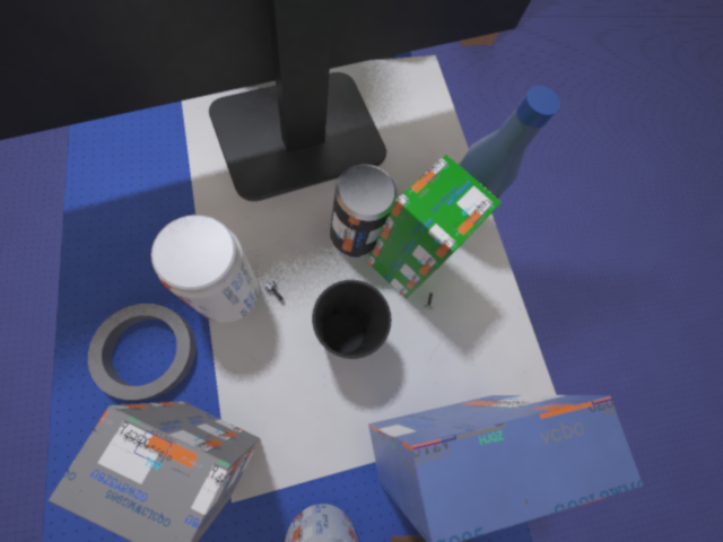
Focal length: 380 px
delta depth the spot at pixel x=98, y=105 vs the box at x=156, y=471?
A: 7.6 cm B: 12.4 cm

B

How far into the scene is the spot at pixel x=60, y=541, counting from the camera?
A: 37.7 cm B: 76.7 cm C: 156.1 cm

A

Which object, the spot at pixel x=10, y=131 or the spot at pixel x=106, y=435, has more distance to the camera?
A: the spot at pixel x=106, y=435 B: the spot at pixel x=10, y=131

B

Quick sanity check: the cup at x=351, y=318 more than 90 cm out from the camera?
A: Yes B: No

B

